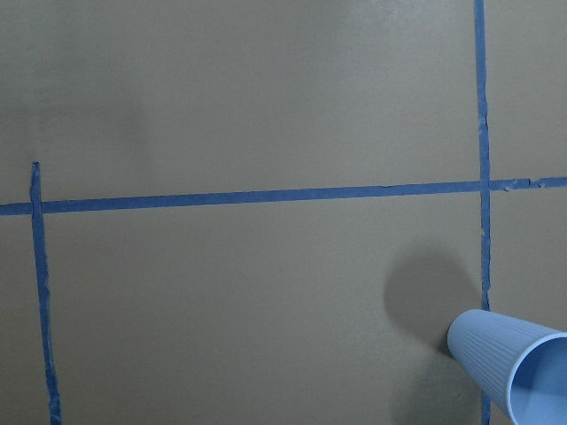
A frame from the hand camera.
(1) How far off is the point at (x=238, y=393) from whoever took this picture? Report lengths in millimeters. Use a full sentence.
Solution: Looking through the camera, the point at (x=238, y=393) is about 373 millimetres away.
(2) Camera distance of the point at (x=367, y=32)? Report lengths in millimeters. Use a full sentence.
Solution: The point at (x=367, y=32) is at a depth of 370 millimetres.
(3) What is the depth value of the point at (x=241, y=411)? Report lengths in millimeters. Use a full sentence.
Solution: The photo places the point at (x=241, y=411) at a depth of 374 millimetres.
